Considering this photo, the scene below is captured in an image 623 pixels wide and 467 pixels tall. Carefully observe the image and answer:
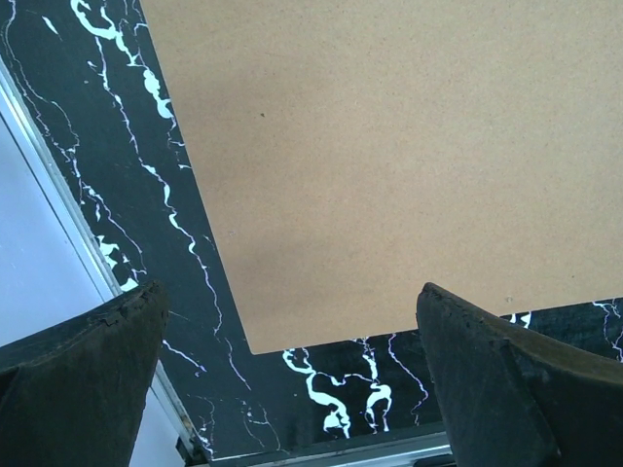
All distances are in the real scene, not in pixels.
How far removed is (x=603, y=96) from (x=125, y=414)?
28.7cm

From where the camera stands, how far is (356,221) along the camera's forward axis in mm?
274

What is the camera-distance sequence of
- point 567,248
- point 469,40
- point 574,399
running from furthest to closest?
point 567,248, point 469,40, point 574,399

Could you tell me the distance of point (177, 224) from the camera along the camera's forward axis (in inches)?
10.91

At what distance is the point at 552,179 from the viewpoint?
10.41 inches

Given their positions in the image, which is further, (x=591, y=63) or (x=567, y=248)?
(x=567, y=248)

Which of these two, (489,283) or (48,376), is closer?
(48,376)

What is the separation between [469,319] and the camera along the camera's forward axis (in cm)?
10.6

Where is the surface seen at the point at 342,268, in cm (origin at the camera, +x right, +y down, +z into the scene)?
(2.1, 2.3, 28.7)

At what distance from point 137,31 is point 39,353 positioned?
20.7 cm

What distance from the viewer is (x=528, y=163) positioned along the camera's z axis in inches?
10.25

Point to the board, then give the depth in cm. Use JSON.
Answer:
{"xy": [437, 156], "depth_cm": 25.8}

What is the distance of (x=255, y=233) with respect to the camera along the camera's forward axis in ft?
0.908

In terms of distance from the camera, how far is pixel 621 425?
0.057 meters

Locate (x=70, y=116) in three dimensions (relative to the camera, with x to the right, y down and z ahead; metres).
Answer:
(-0.145, -0.071, 0.247)

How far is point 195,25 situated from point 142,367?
18.7 cm

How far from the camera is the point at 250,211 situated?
270 mm

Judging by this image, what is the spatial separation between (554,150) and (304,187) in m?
0.153
